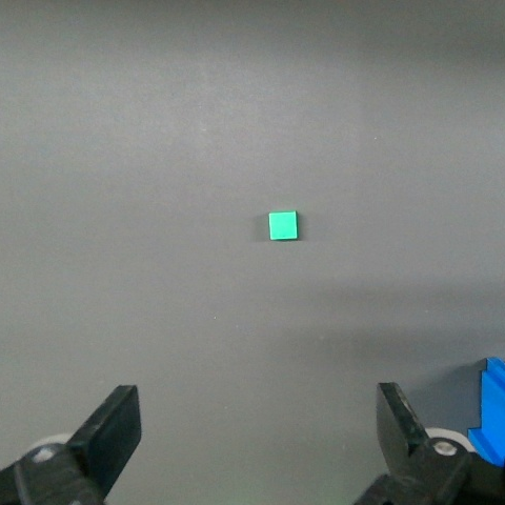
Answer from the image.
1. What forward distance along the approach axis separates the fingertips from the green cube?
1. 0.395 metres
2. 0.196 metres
1
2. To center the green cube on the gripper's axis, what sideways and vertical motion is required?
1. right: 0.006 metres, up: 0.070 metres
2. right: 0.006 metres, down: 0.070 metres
1
